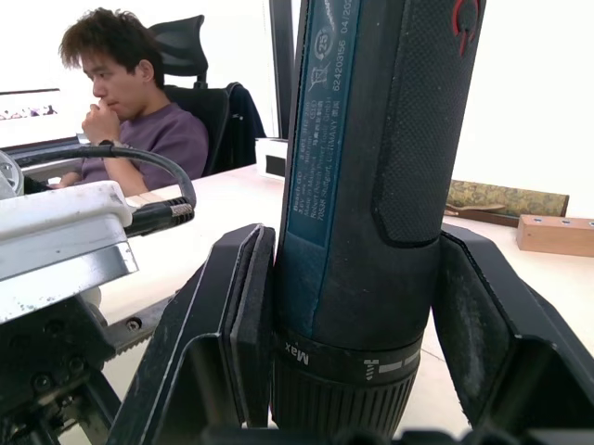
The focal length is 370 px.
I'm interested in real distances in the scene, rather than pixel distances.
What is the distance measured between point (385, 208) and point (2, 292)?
8.0cm

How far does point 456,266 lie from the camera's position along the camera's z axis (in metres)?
0.074

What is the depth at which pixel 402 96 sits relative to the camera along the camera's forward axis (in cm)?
6.2

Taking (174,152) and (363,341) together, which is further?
(174,152)

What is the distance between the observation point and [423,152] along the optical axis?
0.066 meters

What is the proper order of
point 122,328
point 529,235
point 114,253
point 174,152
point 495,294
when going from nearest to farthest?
point 495,294
point 114,253
point 122,328
point 529,235
point 174,152

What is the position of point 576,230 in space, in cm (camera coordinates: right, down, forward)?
(28.6, 1.2, 37.1)

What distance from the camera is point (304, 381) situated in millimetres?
81

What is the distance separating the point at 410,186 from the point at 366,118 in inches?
0.59

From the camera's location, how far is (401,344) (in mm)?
77

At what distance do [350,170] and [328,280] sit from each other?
0.022m

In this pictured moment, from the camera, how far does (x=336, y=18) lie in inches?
2.48

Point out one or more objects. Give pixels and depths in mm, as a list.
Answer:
- seated person (130, 110): 915 mm
- screwdriver (370, 167): 65 mm

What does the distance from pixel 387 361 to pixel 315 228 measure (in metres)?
0.033

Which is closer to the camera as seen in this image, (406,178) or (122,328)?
(406,178)

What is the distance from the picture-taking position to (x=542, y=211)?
1.437 ft

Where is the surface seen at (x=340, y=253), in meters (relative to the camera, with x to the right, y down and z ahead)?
(0.008, 0.007, 0.071)

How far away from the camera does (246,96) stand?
96.9 centimetres
